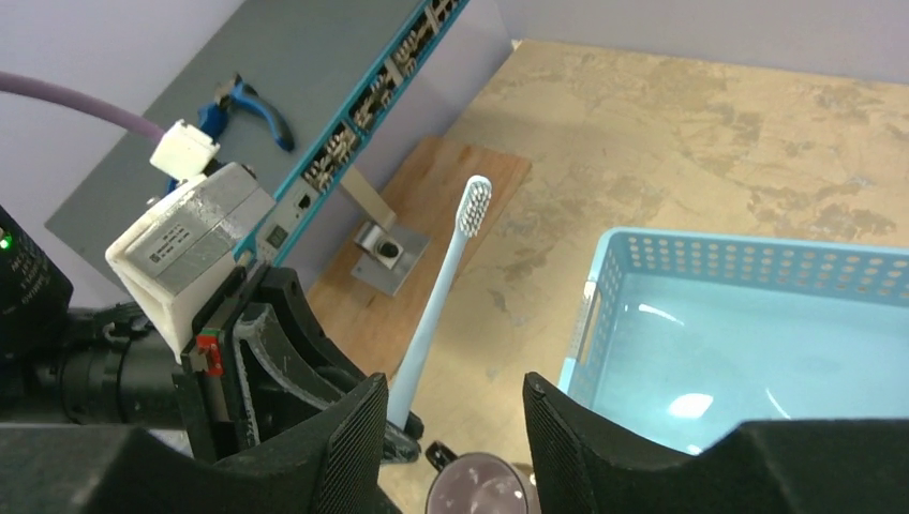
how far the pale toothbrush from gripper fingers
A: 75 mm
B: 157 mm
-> A
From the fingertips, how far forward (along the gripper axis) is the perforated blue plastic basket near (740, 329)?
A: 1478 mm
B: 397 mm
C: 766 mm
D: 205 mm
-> D
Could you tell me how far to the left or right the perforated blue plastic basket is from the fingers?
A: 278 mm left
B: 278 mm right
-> B
